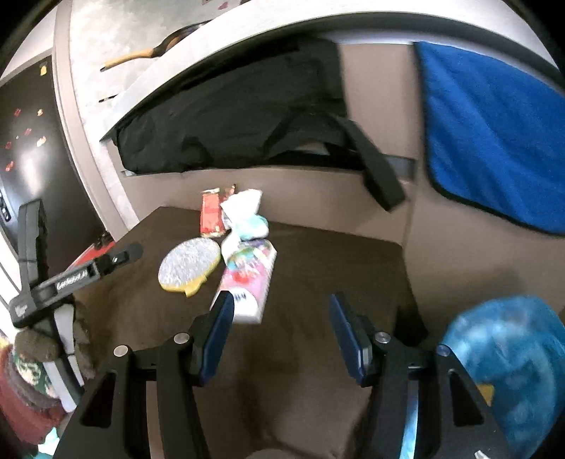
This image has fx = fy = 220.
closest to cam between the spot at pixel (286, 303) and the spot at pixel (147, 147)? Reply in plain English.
Comparing how far the spot at pixel (286, 303) and the spot at pixel (147, 147) are from the camera, the nearer is the spot at pixel (286, 303).
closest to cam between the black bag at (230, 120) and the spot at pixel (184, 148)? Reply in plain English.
Comparing how far the black bag at (230, 120) and the spot at pixel (184, 148) are from the camera, the nearer is the black bag at (230, 120).
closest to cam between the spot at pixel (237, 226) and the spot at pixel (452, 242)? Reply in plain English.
Comparing how far the spot at pixel (237, 226) and the spot at pixel (452, 242) are from the camera, the nearer is the spot at pixel (452, 242).
